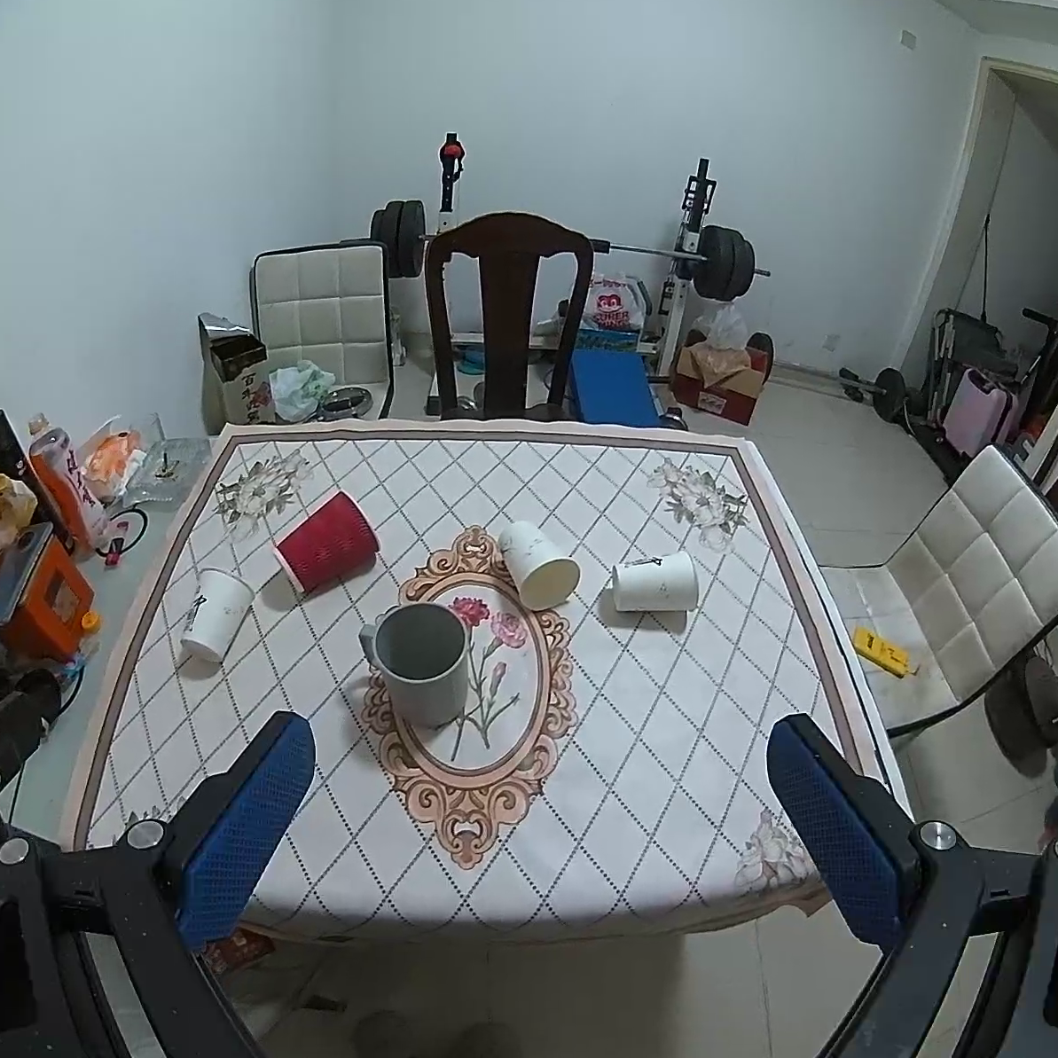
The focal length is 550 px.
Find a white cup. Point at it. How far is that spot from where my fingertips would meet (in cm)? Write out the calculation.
Where the fingertips would meet: pixel (543, 711), depth ≈ 12.9 cm
White cup: pixel (545, 576), depth ≈ 59.2 cm
Ahead = object depth − fingertip depth = 59.2 − 12.9 = 46.3 cm
Right of the fingertips ≈ 0.7 cm
Down from the fingertips ≈ -1.9 cm
Total distance = √(ahead² + right² + down²) = √(46.3² + 0.7² + (-1.9)²) = 46.3 cm
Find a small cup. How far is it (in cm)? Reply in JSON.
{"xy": [418, 645], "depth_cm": 50.0}
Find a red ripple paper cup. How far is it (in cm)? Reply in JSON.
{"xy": [333, 540], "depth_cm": 58.9}
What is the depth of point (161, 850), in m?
0.064
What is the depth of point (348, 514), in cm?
59.6
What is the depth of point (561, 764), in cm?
50.3
